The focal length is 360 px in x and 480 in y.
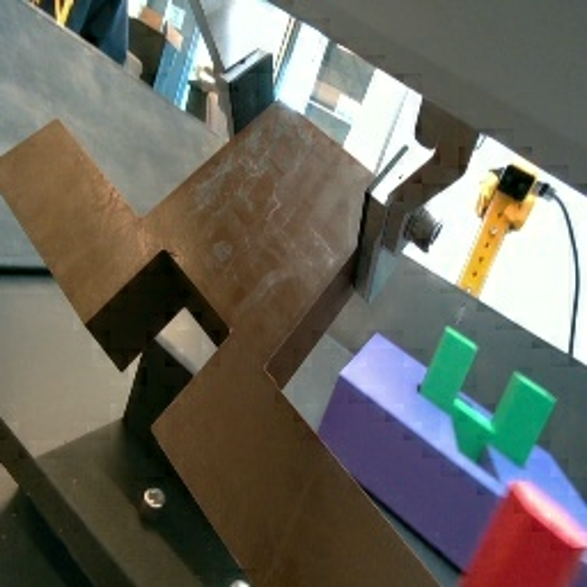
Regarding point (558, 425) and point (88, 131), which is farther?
point (558, 425)

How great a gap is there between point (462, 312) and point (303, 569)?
21.10 inches

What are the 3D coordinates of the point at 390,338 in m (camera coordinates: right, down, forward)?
(0.163, 0.053, 0.561)

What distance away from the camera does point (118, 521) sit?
0.497 feet

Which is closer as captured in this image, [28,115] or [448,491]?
[448,491]

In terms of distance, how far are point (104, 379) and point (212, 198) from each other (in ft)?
0.534

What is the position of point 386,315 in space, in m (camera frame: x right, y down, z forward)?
(0.157, 0.027, 0.567)

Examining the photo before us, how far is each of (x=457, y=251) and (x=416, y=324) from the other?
0.949 meters

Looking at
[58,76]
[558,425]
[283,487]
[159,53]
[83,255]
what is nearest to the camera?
[283,487]

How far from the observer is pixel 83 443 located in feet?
0.568

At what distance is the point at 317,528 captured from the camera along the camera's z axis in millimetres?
80

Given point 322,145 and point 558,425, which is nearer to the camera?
point 322,145

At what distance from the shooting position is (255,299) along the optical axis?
0.103 meters

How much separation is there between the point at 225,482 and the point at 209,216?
61mm

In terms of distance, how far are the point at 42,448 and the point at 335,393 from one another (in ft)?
0.632

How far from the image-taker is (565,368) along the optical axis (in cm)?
49.2

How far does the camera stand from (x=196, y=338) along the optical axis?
347 millimetres

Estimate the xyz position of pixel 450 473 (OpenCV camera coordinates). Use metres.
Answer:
(0.117, 0.097, 0.254)

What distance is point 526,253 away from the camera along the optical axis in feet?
5.552

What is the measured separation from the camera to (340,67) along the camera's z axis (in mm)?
3693

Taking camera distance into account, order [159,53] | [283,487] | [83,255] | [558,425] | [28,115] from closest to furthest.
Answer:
[283,487], [83,255], [28,115], [558,425], [159,53]

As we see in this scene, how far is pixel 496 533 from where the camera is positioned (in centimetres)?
11.3

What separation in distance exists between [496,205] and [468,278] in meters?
0.097
